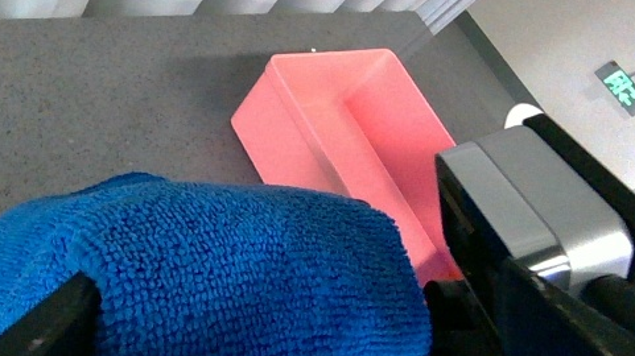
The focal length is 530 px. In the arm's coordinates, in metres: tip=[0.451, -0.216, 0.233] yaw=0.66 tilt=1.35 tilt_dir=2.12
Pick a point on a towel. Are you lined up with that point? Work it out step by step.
Towel: at (213, 305)
Going straight down, the gripper lands at: (292, 286)
Offset right in the picture ~ -0.015 m
Offset up in the picture ~ -0.008 m
Picture right, in the arm's axes = (cos(yaw), sin(yaw)) = (cos(0.66), sin(0.66)) = (0.790, 0.613)
Picture up, in the arm's axes = (-sin(yaw), cos(yaw)) = (-0.613, 0.790)
Move = offset right * picture right + offset up * picture up = -0.015 * (0.790, 0.613) + (-0.008) * (-0.613, 0.790) = (-0.007, -0.016) m
Target = tip + move = (0.451, -0.216) + (-0.007, -0.016) = (0.444, -0.232) m
Distance to move = sqrt((-0.007)**2 + (-0.016)**2) = 0.017 m
Lined up (within 0.02 m)? 0.017 < 0.02, so yes
